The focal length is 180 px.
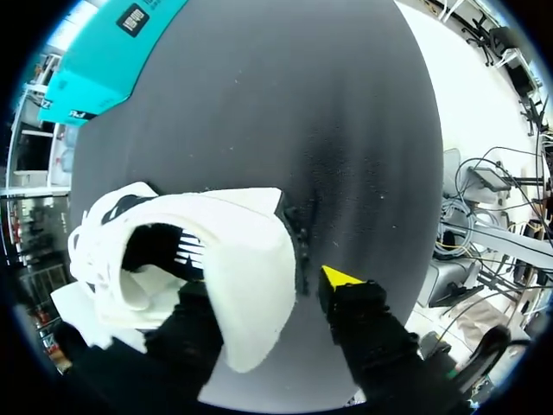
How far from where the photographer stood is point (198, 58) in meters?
0.153

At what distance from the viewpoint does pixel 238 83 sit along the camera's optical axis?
0.490 feet

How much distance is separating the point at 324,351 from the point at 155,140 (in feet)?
1.041

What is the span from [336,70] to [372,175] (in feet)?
0.360

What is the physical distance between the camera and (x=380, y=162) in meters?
0.141

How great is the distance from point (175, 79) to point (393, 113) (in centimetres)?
24.8

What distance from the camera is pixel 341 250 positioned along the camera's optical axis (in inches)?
5.89

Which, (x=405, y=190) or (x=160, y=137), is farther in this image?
(x=160, y=137)

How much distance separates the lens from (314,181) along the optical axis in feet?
0.486

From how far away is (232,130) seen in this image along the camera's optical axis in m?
0.153

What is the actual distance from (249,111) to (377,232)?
0.519 ft

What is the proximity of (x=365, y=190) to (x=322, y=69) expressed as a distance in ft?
0.407

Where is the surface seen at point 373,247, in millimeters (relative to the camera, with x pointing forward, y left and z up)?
(146, -84, -40)

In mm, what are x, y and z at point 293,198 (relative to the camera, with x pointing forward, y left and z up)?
(151, -11, 4)

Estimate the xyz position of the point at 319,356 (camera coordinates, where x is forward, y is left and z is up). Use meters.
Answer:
(0.160, -0.047, -0.188)

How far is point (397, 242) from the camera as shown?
0.470ft

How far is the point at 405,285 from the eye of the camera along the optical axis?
0.145 metres

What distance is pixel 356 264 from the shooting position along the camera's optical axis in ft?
0.488

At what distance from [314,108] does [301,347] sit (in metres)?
0.251
